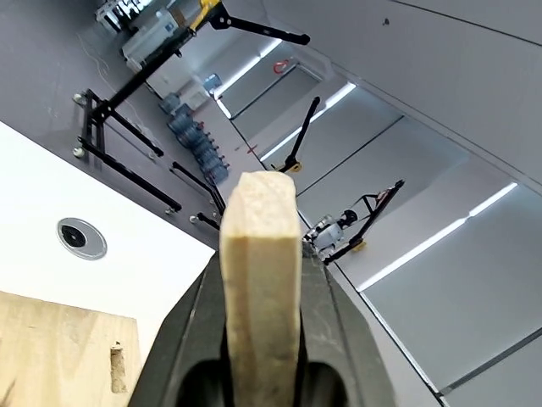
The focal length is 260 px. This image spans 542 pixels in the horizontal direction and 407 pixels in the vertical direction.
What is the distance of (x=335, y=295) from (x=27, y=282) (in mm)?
273

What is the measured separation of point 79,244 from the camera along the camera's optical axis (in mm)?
294

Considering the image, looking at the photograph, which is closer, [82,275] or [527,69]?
[82,275]

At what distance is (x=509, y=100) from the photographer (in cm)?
184.3

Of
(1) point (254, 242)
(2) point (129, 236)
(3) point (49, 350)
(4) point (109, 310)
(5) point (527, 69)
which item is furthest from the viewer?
(5) point (527, 69)

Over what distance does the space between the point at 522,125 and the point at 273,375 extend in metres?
2.673

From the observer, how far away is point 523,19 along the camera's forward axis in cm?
148.0

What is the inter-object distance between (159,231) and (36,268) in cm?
22.5

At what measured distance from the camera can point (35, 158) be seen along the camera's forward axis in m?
0.318

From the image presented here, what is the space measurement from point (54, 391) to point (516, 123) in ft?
8.998

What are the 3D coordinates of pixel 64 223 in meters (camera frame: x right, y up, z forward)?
(-0.235, -0.002, 0.294)

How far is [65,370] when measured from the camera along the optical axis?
0.174m

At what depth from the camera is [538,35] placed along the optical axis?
4.793 feet

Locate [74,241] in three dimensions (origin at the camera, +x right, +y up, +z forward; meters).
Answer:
(-0.221, -0.022, 0.291)

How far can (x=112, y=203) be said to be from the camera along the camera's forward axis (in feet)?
1.293

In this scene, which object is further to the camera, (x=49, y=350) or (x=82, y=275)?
(x=82, y=275)

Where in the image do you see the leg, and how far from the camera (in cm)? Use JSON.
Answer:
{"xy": [260, 279], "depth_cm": 5.9}

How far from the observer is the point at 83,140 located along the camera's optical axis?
164.9cm
